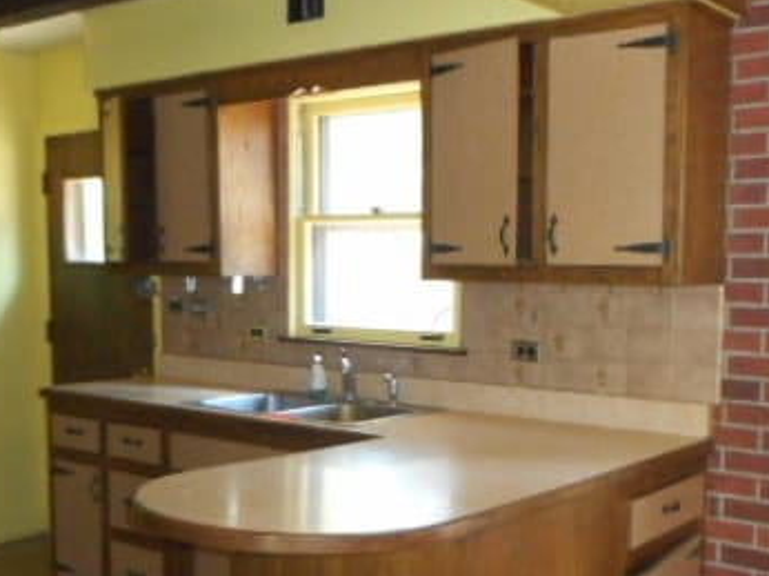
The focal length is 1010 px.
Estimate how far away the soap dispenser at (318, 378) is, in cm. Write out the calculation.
Edges: (318, 352), (318, 398)
Actual span ≈ 17.7 cm
Span in pixels = 398 - 352 = 46 px
Distance = focal length · actual span / span in pixels = 1010 · 17.7 / 46 = 388.6 cm
